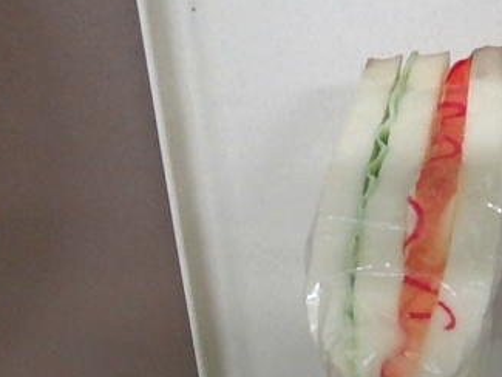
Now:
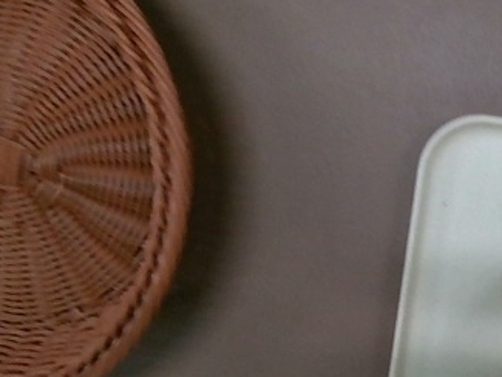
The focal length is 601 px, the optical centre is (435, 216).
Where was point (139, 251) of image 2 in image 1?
out of view
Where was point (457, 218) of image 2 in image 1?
[216, 25]
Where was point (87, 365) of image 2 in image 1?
out of view
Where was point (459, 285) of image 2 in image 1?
[246, 123]
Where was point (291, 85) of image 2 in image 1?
out of view
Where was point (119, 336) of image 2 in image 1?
out of view
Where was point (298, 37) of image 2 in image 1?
out of view
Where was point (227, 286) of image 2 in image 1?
out of view
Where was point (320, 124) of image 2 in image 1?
out of view
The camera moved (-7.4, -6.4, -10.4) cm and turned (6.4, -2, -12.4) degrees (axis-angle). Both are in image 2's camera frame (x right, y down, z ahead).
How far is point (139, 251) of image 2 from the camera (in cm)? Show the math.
In image 1: out of view, so can't triangulate
Depth by eye ≈ 36.5 cm
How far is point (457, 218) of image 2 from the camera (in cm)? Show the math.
In image 1: (216, 25)
Lens distortion: small
Without the rotation = (216, 25) rotated by (-6.4, 2, 12.4) degrees = (283, 60)
Shift in x = 283 - 457 = -174 px
Pixels from centre = 283 - 435 = -152 px
Depth = (focal length × move right - pixels from centre × move ahead) / shift = (601 × (-7.4) - (-152) × (-10.4)) / (-174) = (-4447.4 - 1580.8) / (-174) = -6028.2 / (-174) = 34.6 cm
